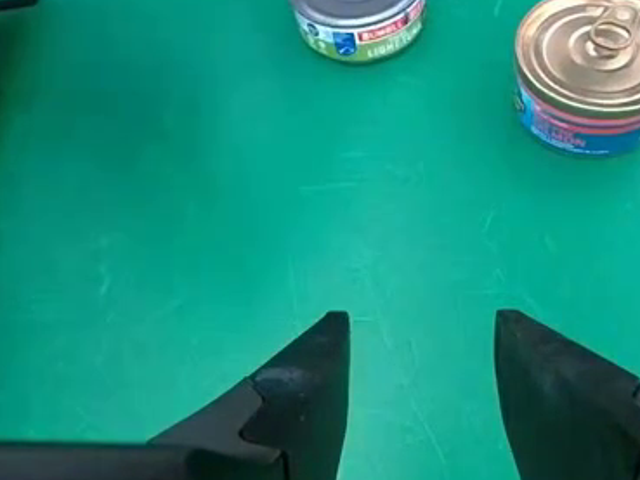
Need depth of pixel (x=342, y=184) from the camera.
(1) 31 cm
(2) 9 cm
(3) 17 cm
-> (1)
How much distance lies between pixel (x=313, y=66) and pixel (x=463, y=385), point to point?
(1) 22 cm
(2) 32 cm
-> (1)
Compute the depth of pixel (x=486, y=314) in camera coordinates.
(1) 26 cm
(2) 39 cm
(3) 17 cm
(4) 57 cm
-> (1)
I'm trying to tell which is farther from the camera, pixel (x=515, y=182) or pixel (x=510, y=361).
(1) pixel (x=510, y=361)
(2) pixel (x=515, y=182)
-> (2)
